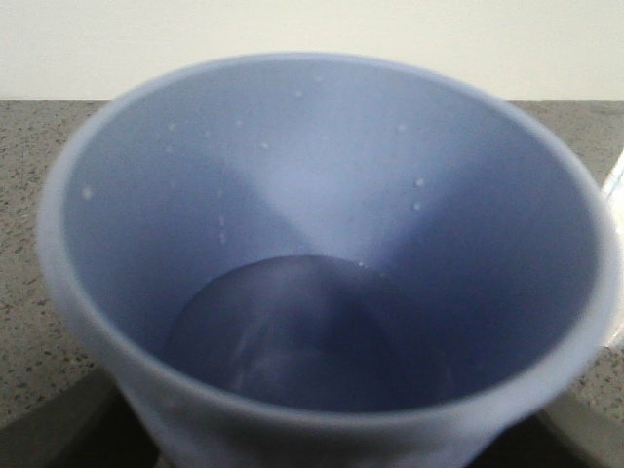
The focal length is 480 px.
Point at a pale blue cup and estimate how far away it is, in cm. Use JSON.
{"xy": [386, 166], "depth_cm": 10.7}
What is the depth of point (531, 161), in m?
0.083
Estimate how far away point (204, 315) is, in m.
0.119
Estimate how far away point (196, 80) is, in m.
0.092
